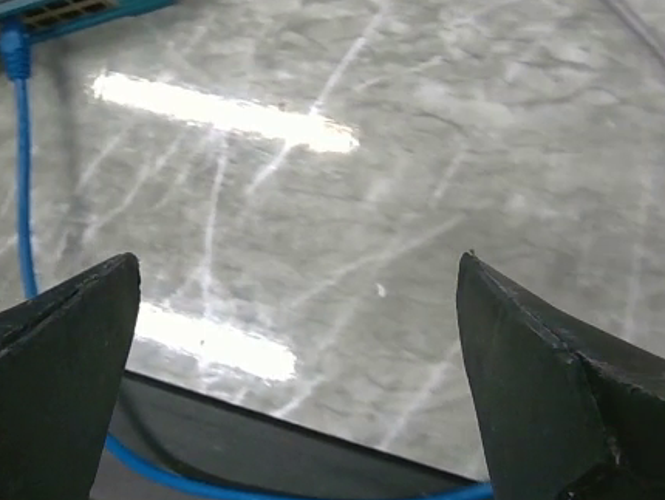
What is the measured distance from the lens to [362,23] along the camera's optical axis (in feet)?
1.005

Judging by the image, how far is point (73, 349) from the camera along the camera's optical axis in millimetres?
111

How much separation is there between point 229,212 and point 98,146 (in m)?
0.085

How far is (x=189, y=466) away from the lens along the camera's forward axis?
0.311 m

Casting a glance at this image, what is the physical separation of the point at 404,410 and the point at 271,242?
10.4 cm

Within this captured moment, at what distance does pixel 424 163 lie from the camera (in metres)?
0.299

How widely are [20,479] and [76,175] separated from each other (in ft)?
0.863

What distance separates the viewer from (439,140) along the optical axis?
29.9 centimetres

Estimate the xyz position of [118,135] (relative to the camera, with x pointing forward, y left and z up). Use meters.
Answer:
(0.325, 0.117, 0.063)

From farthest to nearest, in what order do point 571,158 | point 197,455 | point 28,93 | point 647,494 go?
point 28,93 > point 197,455 > point 571,158 > point 647,494

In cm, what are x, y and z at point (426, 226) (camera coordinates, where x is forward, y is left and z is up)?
(29.8, -4.5, 1.2)

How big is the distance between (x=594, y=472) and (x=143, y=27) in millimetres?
321

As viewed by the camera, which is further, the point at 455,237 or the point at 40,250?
the point at 40,250

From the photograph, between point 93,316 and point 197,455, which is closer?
point 93,316

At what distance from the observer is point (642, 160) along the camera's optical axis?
284mm

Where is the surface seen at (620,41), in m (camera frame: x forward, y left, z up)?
(0.287, -0.139, 0.100)

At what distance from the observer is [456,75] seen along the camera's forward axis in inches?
11.75

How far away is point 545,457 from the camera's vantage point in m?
0.095

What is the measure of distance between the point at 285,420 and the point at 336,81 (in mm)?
172

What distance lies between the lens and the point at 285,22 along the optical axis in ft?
1.027

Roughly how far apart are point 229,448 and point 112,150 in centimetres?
16.7

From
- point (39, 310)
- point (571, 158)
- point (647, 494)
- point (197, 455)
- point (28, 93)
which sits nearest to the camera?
point (647, 494)

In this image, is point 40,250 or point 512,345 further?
point 40,250
